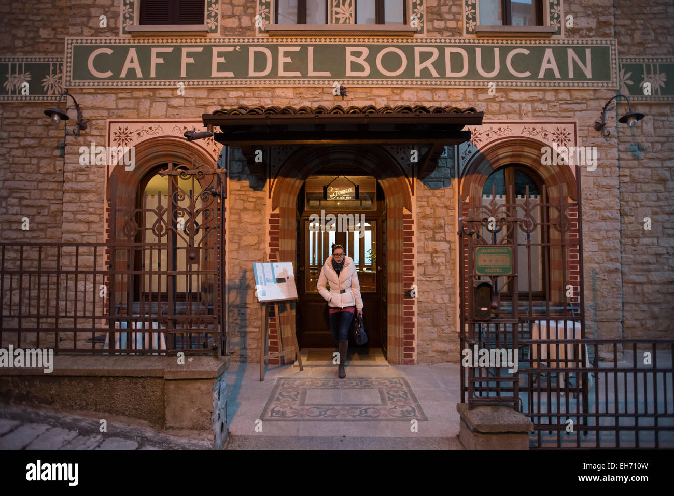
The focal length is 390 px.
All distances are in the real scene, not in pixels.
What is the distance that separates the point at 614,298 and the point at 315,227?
5449 millimetres

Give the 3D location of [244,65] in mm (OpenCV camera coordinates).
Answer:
(-1611, -3176, 6777)

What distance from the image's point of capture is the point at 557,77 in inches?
267

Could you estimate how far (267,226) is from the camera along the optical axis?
674 centimetres

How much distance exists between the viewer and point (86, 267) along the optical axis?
653 cm

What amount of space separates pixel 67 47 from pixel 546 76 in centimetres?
838

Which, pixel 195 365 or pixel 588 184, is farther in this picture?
pixel 588 184

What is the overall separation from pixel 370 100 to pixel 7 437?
252 inches

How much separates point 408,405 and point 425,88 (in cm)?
515

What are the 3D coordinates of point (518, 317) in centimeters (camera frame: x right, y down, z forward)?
(176, 67, 377)

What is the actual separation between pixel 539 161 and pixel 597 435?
475 cm

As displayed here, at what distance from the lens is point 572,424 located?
3.60 metres

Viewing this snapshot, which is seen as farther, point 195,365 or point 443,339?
point 443,339

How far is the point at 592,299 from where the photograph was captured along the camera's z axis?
6.64 m

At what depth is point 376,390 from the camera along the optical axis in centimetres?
527

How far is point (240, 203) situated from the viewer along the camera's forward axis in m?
6.75

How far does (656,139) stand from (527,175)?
2487 millimetres

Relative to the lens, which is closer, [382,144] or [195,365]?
[195,365]

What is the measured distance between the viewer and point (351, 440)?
12.4 feet

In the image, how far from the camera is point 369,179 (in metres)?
7.92

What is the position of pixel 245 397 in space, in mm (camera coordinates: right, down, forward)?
(-1172, 1913, 4988)
